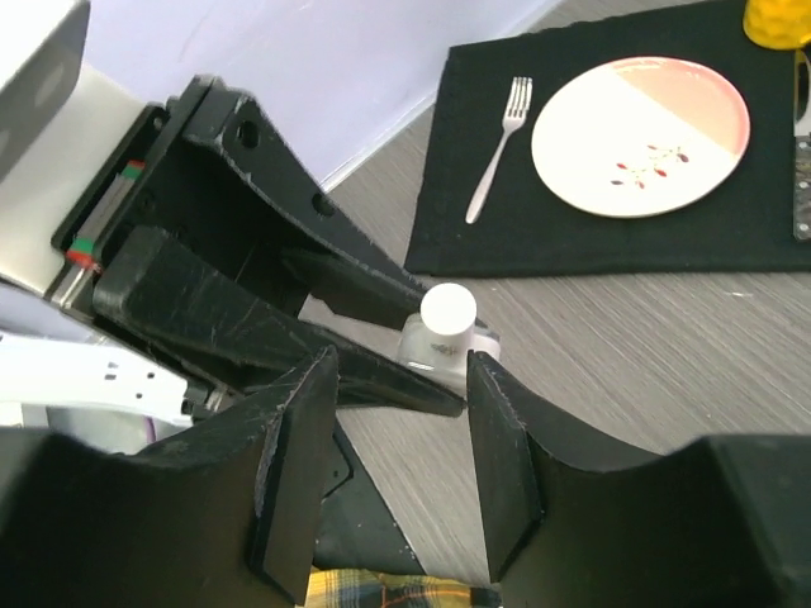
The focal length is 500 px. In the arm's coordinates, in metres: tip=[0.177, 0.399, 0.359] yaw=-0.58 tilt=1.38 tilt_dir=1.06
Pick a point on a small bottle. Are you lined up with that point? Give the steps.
Small bottle: pixel (437, 338)
Where the gripper would land if it went straight down: (420, 384)
Offset right in the picture ~ 0.015 m
Offset up in the picture ~ 0.003 m
Picture right, in the arm's axes = (cos(yaw), sin(yaw)) = (cos(-0.58), sin(-0.58)) = (0.836, -0.548)
Picture up, in the arm's axes = (-sin(yaw), cos(yaw)) = (0.548, 0.836)
Move = offset right * picture right + offset up * picture up = 0.015 * (0.836, -0.548) + 0.003 * (0.548, 0.836) = (0.014, -0.006) m
New position = tip + move = (0.177, 0.399) + (0.014, -0.006) = (0.191, 0.393) m
Distance to move = sqrt(0.014**2 + (-0.006)**2) = 0.015 m
Lined up (within 0.02 m)? 0.015 < 0.02, so yes
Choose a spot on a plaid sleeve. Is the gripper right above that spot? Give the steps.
Plaid sleeve: pixel (333, 588)
Where the gripper would land if it went straight down: (420, 384)
Offset right in the picture ~ -0.169 m
Offset up in the picture ~ -0.070 m
Picture right, in the arm's axes = (cos(yaw), sin(yaw)) = (cos(-0.58), sin(-0.58)) = (0.836, -0.548)
Picture up, in the arm's axes = (-sin(yaw), cos(yaw)) = (0.548, 0.836)
Move = offset right * picture right + offset up * picture up = -0.169 * (0.836, -0.548) + (-0.070) * (0.548, 0.836) = (-0.180, 0.034) m
New position = tip + move = (0.177, 0.399) + (-0.180, 0.034) = (-0.003, 0.433) m
Distance to move = sqrt((-0.180)**2 + 0.034**2) = 0.183 m
Lined up (within 0.02 m)? 0.183 >= 0.02, so no
